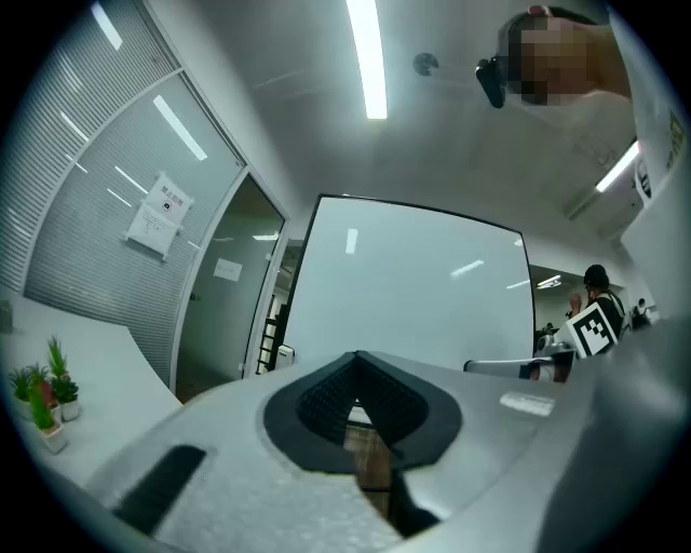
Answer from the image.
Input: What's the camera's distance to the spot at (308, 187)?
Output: About 7.6 feet.
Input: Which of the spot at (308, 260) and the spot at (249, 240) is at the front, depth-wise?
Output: The spot at (308, 260), I think.
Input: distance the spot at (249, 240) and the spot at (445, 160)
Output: Straight line: 9.0 feet.
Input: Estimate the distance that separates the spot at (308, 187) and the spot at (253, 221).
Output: Approximately 3.7 feet.
